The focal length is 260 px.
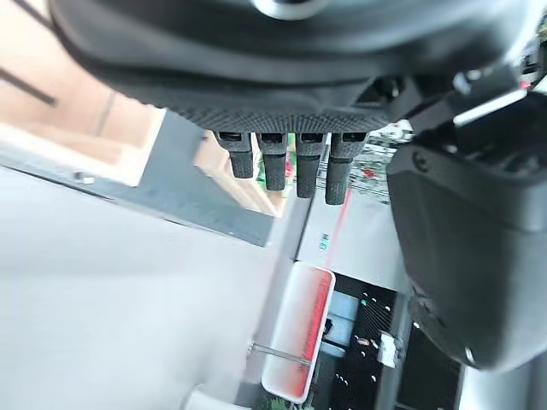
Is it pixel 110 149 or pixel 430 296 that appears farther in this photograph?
pixel 110 149

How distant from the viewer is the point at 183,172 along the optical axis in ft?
1.623

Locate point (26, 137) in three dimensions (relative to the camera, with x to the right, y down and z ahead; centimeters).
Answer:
(-19.8, -5.8, 19.2)

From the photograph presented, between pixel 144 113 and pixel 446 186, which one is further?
pixel 144 113

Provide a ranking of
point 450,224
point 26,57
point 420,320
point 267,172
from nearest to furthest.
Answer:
point 450,224
point 420,320
point 267,172
point 26,57

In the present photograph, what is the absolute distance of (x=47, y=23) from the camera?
227 mm

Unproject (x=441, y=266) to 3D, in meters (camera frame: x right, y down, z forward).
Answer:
(0.047, 0.016, 0.079)

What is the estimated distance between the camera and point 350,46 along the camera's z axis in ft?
0.152

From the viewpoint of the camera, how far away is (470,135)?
6.1 cm

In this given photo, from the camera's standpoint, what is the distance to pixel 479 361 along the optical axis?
0.266ft

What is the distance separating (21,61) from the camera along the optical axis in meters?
0.214

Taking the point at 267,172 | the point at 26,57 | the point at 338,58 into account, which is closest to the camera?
the point at 338,58

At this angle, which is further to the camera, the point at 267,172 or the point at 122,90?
the point at 267,172

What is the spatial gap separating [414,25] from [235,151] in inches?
3.89

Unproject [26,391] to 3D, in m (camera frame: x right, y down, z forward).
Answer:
(-0.793, 0.542, 0.752)

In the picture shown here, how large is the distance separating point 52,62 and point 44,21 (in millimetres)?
34

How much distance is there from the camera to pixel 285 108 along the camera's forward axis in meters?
0.061

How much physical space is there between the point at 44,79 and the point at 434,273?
345mm

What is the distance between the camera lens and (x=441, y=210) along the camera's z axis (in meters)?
0.071

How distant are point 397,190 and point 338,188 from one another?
70 millimetres

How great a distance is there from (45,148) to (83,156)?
0.026 metres

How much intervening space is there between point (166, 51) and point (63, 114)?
295mm

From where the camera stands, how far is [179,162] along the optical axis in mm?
476
